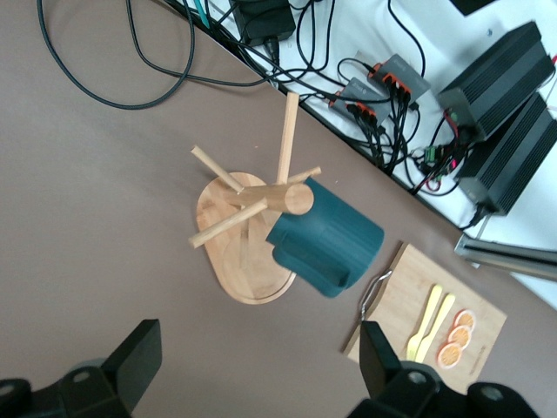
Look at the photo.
Compared with the spot at <164, 178>, is the cup near <326, 246> farther from the camera?
A. Yes B. No

B

Compared with the tree near <261, 198>, is the spot at <267, 368> farther from the camera?
A. Yes B. No

A

Compared with the spot at <105, 327>, is the spot at <429, 224> farther from the camera?
A. Yes B. No

A

Compared with the spot at <99, 353>, is the spot at <15, 387> farther from the camera?
A. Yes B. No

B

Please tell me the depth of the spot at <441, 279> as seen from the camera.
A. 26 in B. 16 in C. 5 in D. 9 in

A

How far is the cup near <326, 246> from the spot at <15, 387>?
A. 6 in B. 10 in

B

The spot at <99, 353> to the tree near <261, 198>, how far?
A. 8 in B. 53 in C. 14 in D. 28 in

C

